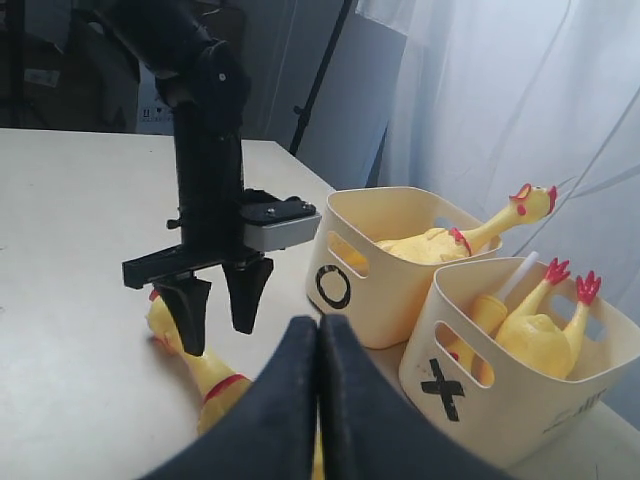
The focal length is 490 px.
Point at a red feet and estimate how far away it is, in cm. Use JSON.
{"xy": [587, 287], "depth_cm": 62.6}
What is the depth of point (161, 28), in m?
0.30
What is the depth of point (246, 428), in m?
0.07
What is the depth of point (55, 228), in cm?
65.4
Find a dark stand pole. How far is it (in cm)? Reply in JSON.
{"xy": [303, 114], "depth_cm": 128.8}
